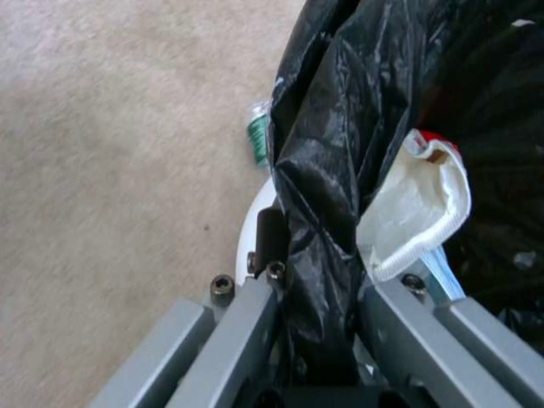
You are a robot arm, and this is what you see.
<question>Please report the distance between the lens and the bag at x=329, y=142. No need to be exact. Don't use digits.</question>
<answer>four inches</answer>
<question>Judging from the image, how far is the spot at pixel x=325, y=283 from the spot at pixel x=196, y=168? No need to be exact. Don't use digits.</question>
<answer>sixteen inches</answer>
<question>How far away from the viewer does the spot at pixel x=21, y=35 sit? No need to be exact. Don't use digits.</question>
<answer>sixteen inches</answer>
<question>What's the camera's distance to the spot at pixel x=421, y=319? No need to be exact. Don't use digits.</question>
<answer>three inches</answer>
<question>the camera and the spot at pixel x=325, y=283 less than 1 inch apart?</question>
<answer>no</answer>
<question>For this image, determine the depth of the spot at pixel x=419, y=204. No need to be exact. Don't use digits.</question>
<answer>six inches</answer>
